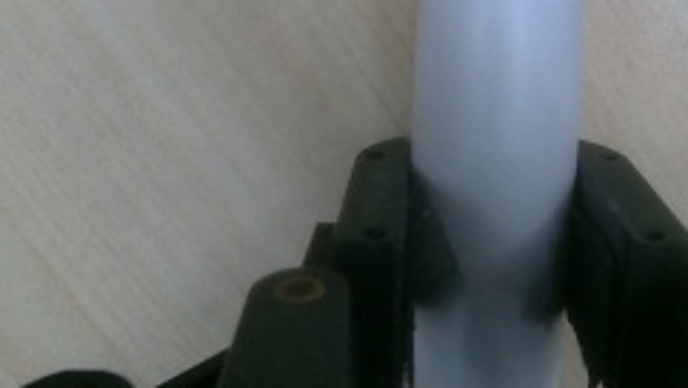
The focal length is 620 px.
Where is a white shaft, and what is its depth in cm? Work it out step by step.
Pixel: (498, 38)
Edge pixels: (411, 141), (574, 149)
Size in the image = sqrt((574 - 411)^2 + (149 - 141)^2) = 163 px
Physical size: about 2.1 cm
Depth = focal length * physical size / size in the image = 620 * 2.1 / 163 = 8.0 cm
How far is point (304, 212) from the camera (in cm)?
11.6
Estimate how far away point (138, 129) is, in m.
0.111
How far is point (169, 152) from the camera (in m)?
0.113
